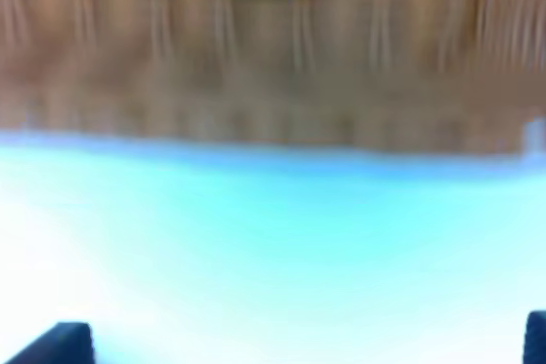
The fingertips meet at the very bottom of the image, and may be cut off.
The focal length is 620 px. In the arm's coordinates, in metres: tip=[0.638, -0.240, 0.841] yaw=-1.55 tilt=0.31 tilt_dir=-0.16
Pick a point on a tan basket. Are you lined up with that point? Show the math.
Tan basket: at (429, 48)
Spot straight below the gripper: (280, 248)
Error right in the image ≈ 0.056 m
Error up in the image ≈ 0.073 m
Image right, in the arm's axes = (cos(yaw), sin(yaw)) = (cos(-1.55), sin(-1.55)) = (0.021, -1.000)
Image up, in the arm's axes = (-sin(yaw), cos(yaw)) = (1.000, 0.021)
Move = error right · image right + error up · image up = 0.056 · (0.021, -1.000) + 0.073 · (1.000, 0.021) = (0.074, -0.054) m
Target = tip + move = (0.638, -0.240) + (0.074, -0.054) = (0.712, -0.294) m
Distance to move = √(0.074² + (-0.054)²) = 0.092 m
Lined up (within 0.02 m)? 0.092 ≥ 0.02, so no
